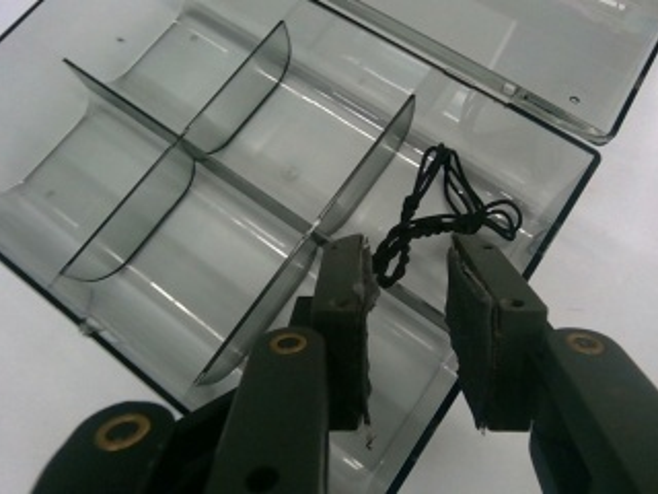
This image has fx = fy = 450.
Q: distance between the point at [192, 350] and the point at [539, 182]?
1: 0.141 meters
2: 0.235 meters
1
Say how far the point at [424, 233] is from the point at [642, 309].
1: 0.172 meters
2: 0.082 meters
2
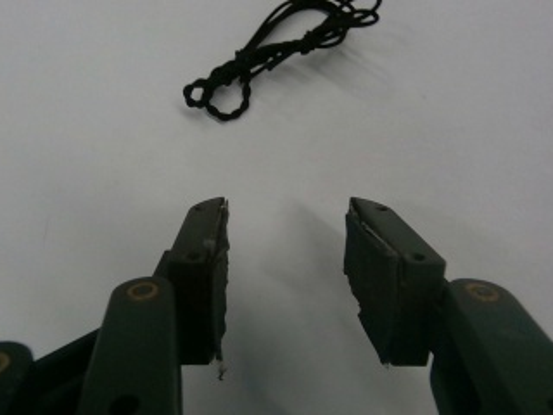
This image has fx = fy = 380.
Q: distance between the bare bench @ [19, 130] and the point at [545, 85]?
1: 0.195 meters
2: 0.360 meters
1
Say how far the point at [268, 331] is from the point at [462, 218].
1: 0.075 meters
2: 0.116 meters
1
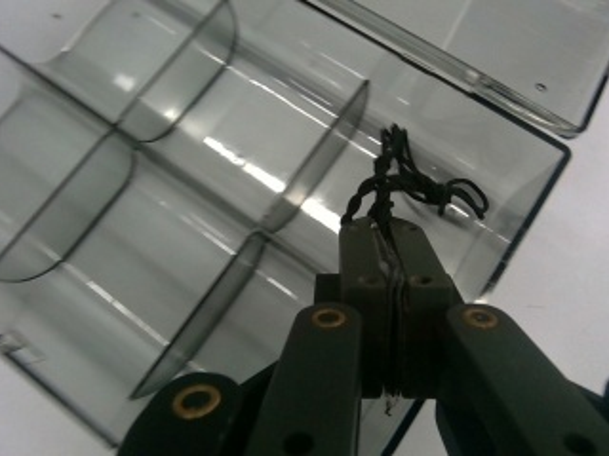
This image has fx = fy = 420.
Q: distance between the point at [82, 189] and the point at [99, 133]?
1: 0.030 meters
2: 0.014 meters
1
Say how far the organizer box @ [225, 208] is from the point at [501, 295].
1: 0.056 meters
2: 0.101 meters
2
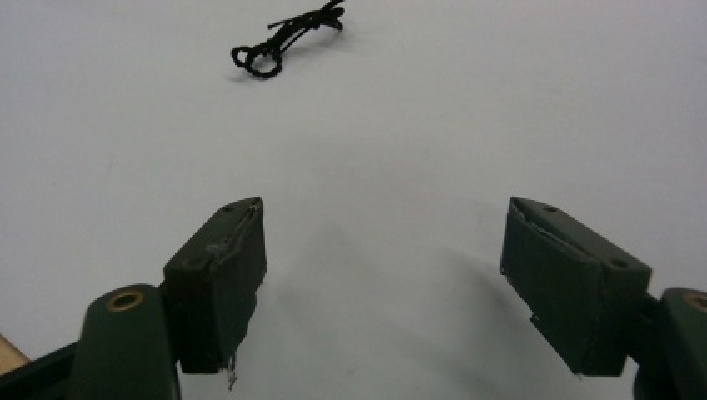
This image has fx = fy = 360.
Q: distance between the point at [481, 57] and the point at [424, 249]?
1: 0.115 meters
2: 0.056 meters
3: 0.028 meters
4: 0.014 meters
1
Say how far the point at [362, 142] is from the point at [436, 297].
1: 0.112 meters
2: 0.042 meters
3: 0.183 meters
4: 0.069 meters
4
